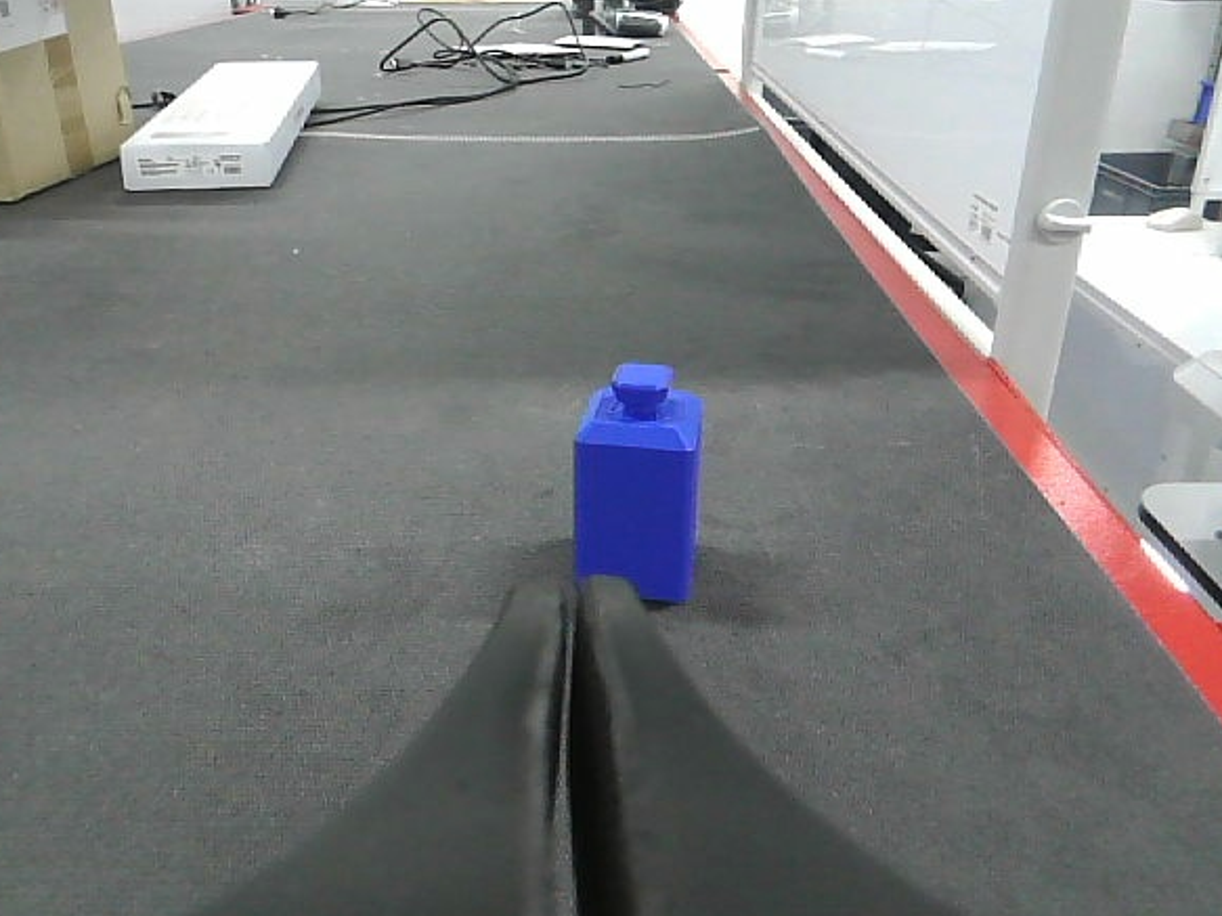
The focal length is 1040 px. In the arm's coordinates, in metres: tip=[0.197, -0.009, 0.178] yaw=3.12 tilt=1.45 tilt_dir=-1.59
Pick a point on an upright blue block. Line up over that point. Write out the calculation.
Upright blue block: at (638, 489)
Spot straight below the gripper: below the picture
Gap right in the picture ≈ 0.030 m
Gap up in the picture ≈ 0.237 m
Picture right, in the arm's axes = (cos(yaw), sin(yaw)) = (cos(3.12), sin(3.12)) = (-1.000, 0.022)
Picture up, in the arm's axes = (-sin(yaw), cos(yaw)) = (-0.022, -1.000)
Move = gap right · picture right + gap up · picture up = 0.030 · (-1.000, 0.022) + 0.237 · (-0.022, -1.000) = (-0.035, -0.236) m
Target = tip + move = (0.197, -0.009) + (-0.035, -0.236) = (0.162, -0.245) m
Length of the move = √((-0.035)² + (-0.236)²) = 0.239 m
Lined up before the move (within 0.02 m)? 0.239 ≥ 0.02, so no
